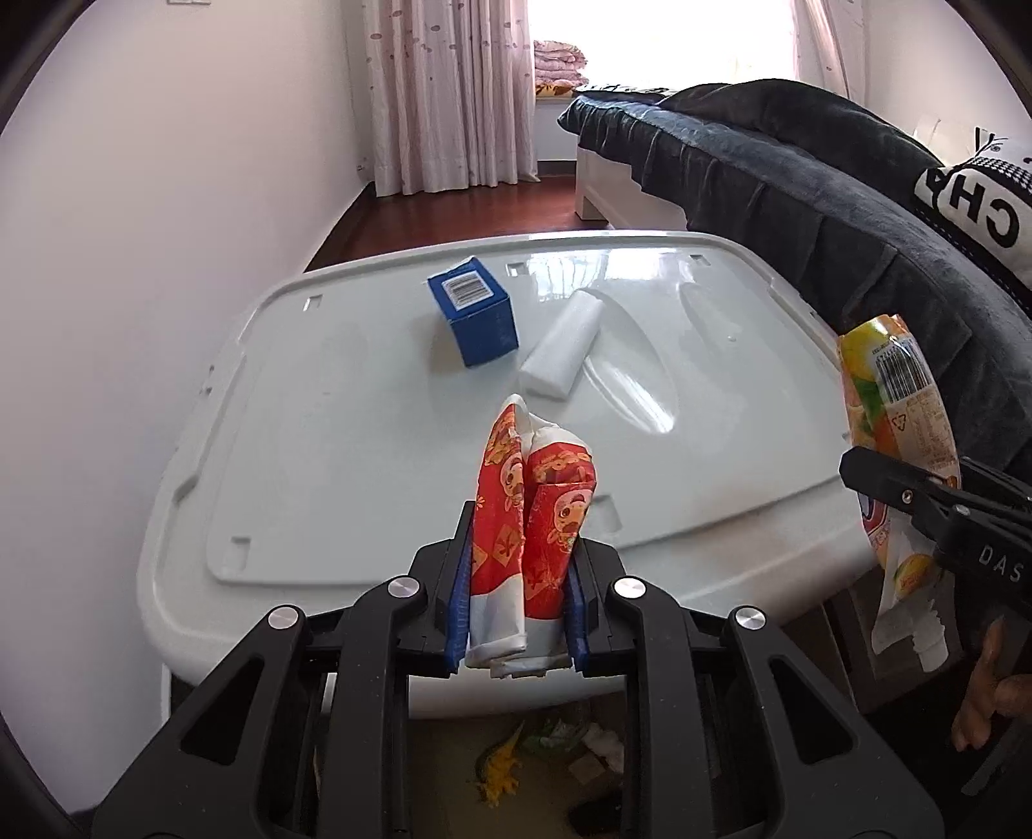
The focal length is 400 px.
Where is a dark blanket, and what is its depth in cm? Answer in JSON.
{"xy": [805, 181], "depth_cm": 32.8}
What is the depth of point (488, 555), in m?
0.089
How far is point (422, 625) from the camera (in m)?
0.071
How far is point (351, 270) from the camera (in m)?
0.408
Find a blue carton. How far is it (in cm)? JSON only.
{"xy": [474, 310], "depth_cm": 26.9}
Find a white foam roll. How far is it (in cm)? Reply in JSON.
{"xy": [561, 344], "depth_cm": 28.4}
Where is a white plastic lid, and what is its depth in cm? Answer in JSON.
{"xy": [322, 400], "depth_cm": 27.9}
